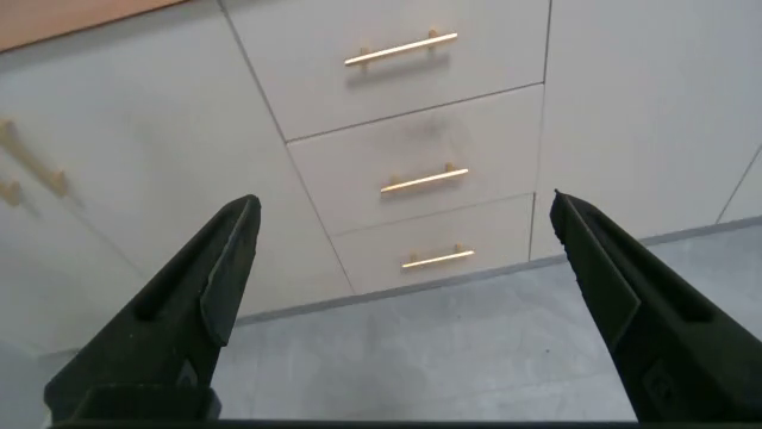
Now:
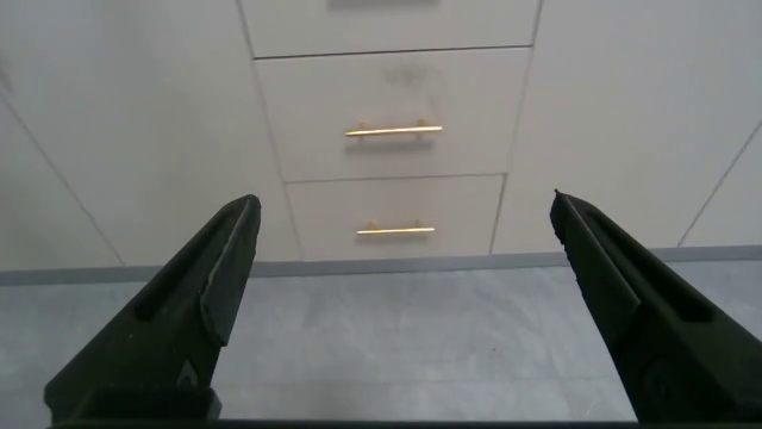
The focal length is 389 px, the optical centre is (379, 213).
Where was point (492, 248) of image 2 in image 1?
[530, 255]
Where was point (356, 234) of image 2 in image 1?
[401, 267]
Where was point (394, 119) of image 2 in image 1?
[422, 167]
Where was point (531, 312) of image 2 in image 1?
[577, 310]
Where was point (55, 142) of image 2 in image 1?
[124, 240]
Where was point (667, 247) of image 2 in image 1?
[705, 225]
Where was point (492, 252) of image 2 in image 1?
[531, 258]
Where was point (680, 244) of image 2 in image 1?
[718, 221]
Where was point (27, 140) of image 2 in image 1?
[101, 243]
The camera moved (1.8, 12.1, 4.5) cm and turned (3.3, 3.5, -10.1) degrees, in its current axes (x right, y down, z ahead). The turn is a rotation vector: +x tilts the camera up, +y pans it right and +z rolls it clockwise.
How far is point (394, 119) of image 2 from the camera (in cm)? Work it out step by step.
Match in image 1: (422, 167)
Lens distortion: small
Without the rotation = (422, 167) rotated by (-3.3, -3.5, 10.1) degrees = (403, 196)
Shift in y = 196 - 119 = 77 px
Pixels from centre = 196 - 213 = -17 px
Depth = (focal length * move down - pixels from centre * move ahead) / shift = (389 * 12.1 - (-17) * 4.5) / 77 = (4706.9 - (-76.5)) / 77 = 4783.4 / 77 = 62.1 cm
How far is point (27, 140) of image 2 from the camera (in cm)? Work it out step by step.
Match in image 1: (101, 243)
Lens distortion: small
Without the rotation = (101, 243) rotated by (-3.3, -3.5, 10.1) degrees = (60, 214)
Shift in y = 214 - 140 = 74 px
Pixels from centre = 214 - 213 = 1 px
Depth = (focal length * move down - pixels from centre * move ahead) / shift = (389 * 12.1 - 1 * 4.5) / 74 = (4706.9 - 4.5) / 74 = 4702.4 / 74 = 63.5 cm
